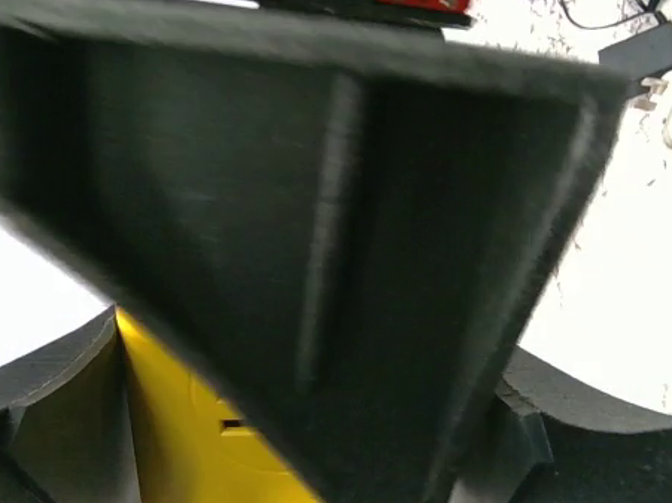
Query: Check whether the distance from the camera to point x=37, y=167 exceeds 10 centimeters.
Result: no
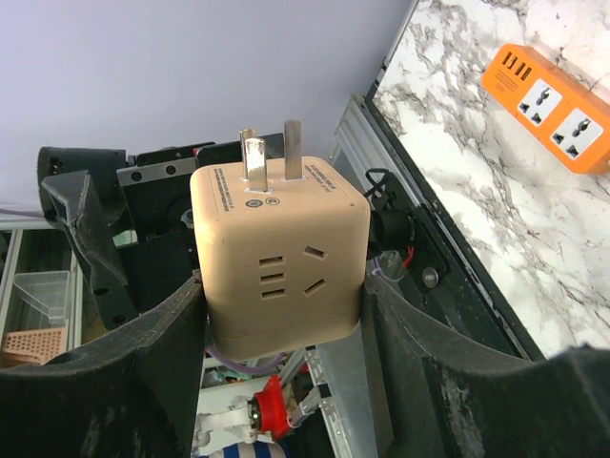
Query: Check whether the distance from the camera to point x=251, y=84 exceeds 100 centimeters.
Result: no
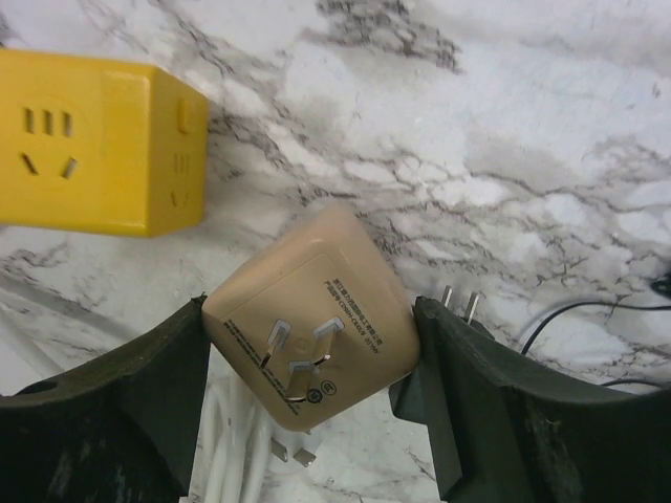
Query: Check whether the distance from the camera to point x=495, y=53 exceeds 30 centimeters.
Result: no
